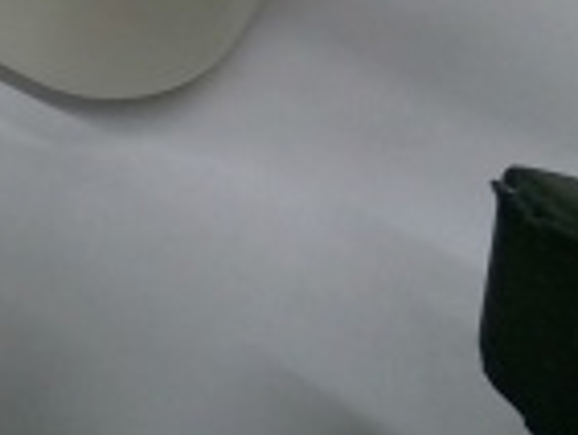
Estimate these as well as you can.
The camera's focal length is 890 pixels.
Q1. Of pixel (518, 379) and pixel (141, 248), which lies nearer to the camera?
A1. pixel (518, 379)

Q2. How far back from the lens is pixel (559, 322) in cm?
A2. 9.2

Q3. In this picture, how far from the camera is pixel (518, 59) in cm?
A3. 17.5

Q4. Quick one: depth of pixel (534, 285) in cm?
A4. 9.5

Q5. Less than 4 centimeters from the camera: is that where pixel (530, 379) is? Write 1 for yes and 0 for no.
A5. 0

Q6. Estimate how far pixel (534, 285) lies from pixel (67, 281) in the physical scene. Measure in cm.
A6. 6.4

Q7. depth of pixel (67, 281)
Measure in cm.
A7. 12.6

